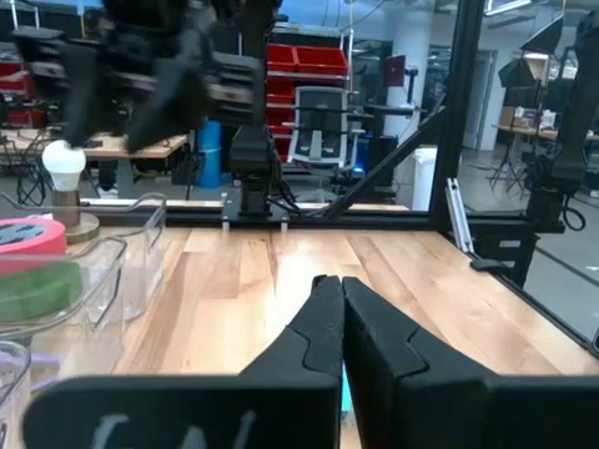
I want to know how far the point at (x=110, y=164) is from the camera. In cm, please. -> I'd say 207.7cm.
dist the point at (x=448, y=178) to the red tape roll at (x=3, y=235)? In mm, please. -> Around 704mm, point to point.
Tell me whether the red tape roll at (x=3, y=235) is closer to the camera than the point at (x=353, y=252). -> Yes
